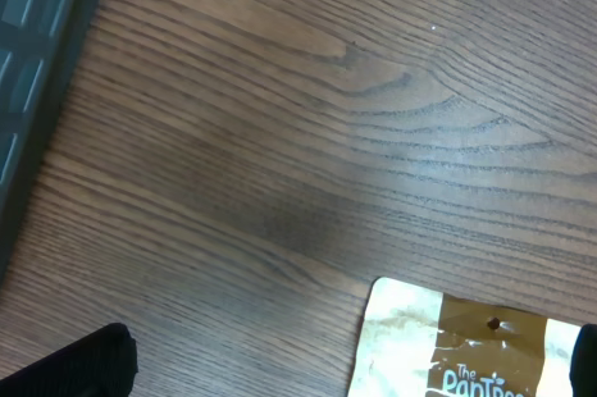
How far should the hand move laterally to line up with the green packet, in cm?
right by 7.5 centimetres
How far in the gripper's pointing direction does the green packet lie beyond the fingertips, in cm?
12.2 centimetres
